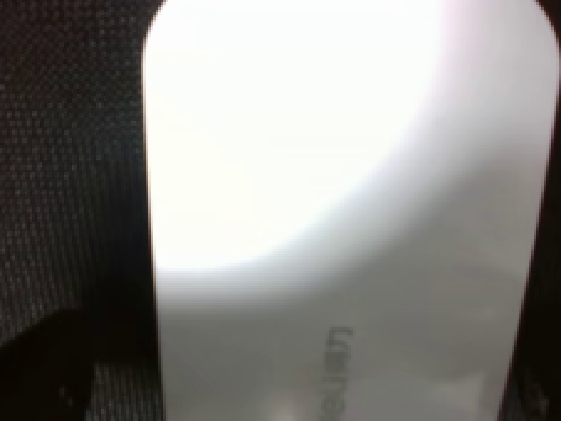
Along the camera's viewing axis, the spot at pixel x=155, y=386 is 12.2 cm out.
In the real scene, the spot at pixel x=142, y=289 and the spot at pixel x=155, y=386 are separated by 3.1 cm, point to point.
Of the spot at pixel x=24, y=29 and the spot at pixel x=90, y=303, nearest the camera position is the spot at pixel x=24, y=29.
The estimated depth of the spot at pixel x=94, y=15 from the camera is 8.2 cm.
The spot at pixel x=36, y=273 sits 10.6 cm from the camera.
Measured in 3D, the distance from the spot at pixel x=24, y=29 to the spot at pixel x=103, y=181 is 3.2 cm.
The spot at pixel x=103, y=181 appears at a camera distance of 9.6 cm.
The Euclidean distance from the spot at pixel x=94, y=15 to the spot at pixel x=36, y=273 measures 6.1 cm.
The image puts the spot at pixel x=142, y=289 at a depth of 10.9 cm.
